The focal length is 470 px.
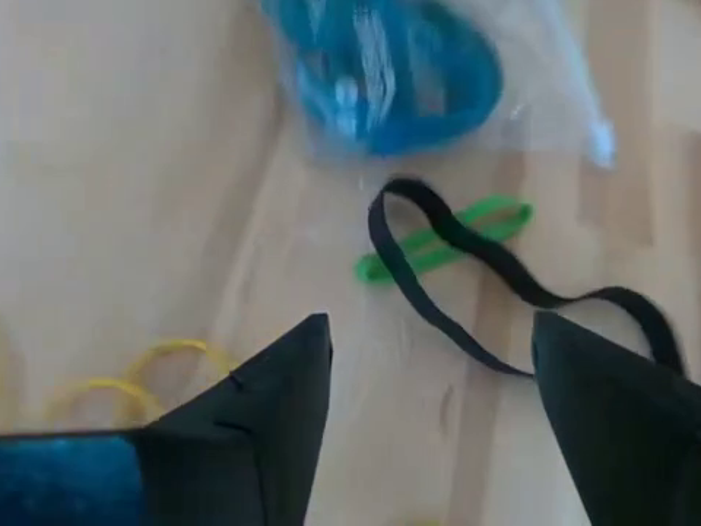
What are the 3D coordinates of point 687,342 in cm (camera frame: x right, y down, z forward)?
(15.3, 3.6, 20.3)

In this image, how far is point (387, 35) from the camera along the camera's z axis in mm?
167

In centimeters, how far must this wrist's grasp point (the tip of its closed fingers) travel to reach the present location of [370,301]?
7.3

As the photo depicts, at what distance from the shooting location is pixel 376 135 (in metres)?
0.167

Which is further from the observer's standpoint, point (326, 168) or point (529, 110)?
point (529, 110)

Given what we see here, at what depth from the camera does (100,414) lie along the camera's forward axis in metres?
0.151

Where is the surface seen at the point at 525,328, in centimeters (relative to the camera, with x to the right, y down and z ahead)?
(7.1, 2.7, 18.9)

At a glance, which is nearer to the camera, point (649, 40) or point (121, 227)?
point (121, 227)

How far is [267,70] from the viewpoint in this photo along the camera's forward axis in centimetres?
20.3

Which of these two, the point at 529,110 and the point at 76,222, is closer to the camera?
the point at 76,222

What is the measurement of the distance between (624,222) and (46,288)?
0.776ft

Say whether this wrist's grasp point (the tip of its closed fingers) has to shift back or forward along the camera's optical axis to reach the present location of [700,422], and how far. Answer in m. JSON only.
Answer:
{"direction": "back", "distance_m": 0.050}

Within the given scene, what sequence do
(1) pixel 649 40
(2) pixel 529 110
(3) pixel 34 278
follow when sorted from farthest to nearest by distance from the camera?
1. (1) pixel 649 40
2. (2) pixel 529 110
3. (3) pixel 34 278

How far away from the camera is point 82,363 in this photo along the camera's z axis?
155 mm

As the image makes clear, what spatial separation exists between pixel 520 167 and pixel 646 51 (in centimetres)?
13.0

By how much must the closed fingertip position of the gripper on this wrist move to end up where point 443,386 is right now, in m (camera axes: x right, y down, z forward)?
(0.015, 0.028, 0.067)

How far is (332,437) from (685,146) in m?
0.239

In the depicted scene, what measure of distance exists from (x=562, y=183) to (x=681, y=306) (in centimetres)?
8.0

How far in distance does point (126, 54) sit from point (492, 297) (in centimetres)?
17.4

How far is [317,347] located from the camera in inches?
3.53

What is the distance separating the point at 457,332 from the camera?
0.596 feet

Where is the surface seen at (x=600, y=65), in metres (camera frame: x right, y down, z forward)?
(0.138, -0.109, 0.248)

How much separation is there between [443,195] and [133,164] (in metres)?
0.120

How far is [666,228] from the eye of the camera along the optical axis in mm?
221

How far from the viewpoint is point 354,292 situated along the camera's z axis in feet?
0.589

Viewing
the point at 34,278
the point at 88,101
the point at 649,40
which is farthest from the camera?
the point at 649,40

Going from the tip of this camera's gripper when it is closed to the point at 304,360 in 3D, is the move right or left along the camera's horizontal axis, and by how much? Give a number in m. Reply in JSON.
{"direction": "left", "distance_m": 0.028}
